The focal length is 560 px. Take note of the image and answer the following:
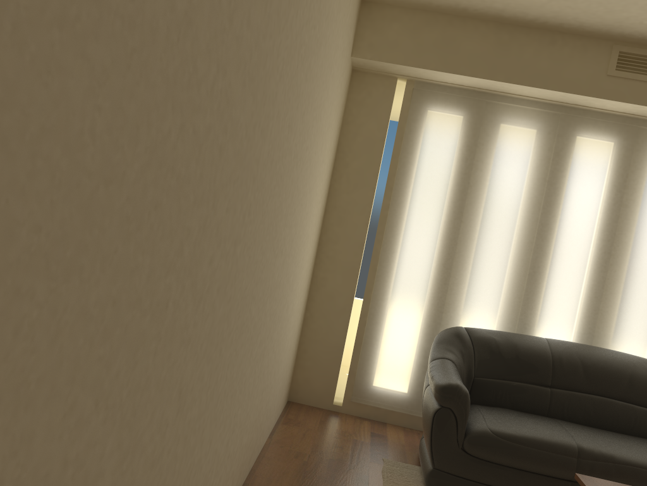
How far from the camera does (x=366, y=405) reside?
4.30 meters

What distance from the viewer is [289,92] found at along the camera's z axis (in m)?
2.11

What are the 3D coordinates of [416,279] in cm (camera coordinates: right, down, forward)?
(70, 27, 424)

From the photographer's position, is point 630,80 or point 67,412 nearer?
point 67,412

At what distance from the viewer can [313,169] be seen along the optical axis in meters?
3.21

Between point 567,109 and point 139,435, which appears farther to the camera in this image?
point 567,109

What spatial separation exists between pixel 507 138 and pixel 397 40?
1.08m

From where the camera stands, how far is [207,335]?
1.64 metres

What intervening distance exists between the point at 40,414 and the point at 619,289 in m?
4.18

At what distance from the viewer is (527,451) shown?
3.16 m

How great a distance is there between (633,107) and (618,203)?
0.68 m

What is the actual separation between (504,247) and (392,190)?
93 cm

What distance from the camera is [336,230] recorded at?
4.31 metres

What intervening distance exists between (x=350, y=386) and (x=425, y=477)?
1.16 metres

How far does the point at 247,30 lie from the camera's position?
1442mm

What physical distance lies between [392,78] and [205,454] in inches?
126

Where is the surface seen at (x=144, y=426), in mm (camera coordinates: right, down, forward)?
(-402, 411, 1258)

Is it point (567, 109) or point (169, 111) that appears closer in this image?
point (169, 111)

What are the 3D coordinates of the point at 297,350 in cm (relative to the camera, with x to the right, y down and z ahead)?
(-20, 82, 431)

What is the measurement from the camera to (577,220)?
4118mm

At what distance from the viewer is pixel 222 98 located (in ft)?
4.41

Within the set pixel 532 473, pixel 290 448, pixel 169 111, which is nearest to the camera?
pixel 169 111

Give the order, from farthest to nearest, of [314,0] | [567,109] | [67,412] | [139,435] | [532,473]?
[567,109], [532,473], [314,0], [139,435], [67,412]
